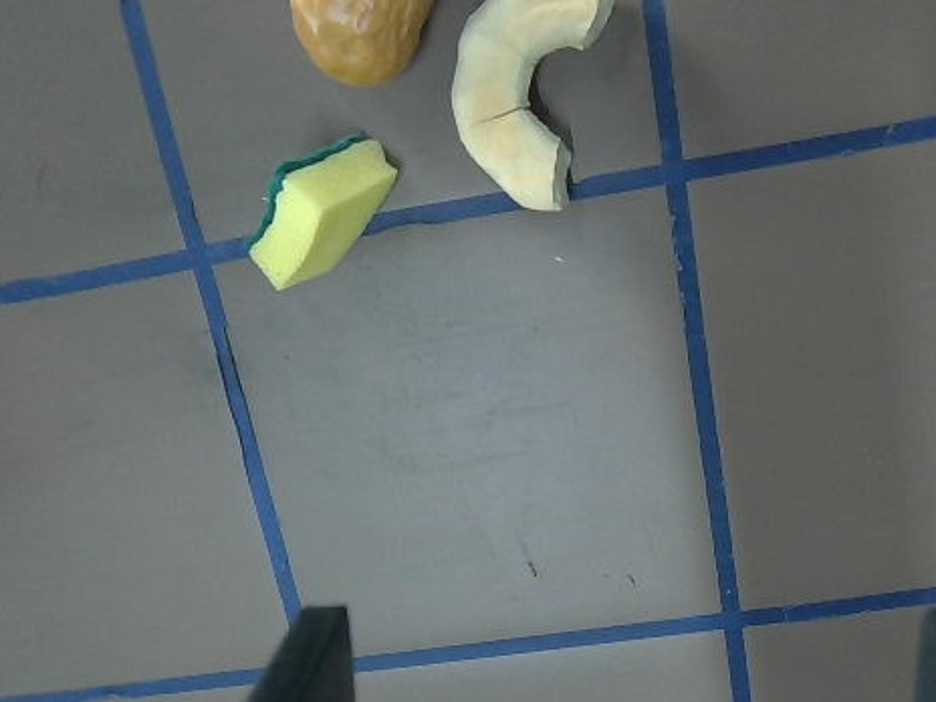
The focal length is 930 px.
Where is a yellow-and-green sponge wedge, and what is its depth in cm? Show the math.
Position in the image: (323, 194)
Opposite edges: (268, 277), (363, 135)
Size in the image = √((363 - 268)² + (277 - 135)²) = 171 px
Physical size ≈ 8.0 cm
Distance = focal length × physical size / size in the image = 930 × 8.0 / 171 = 43.5 cm
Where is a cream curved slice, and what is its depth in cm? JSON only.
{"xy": [553, 7], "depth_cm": 39.4}
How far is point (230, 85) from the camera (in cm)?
44.4
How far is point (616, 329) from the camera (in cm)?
45.8
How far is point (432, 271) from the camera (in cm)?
45.9
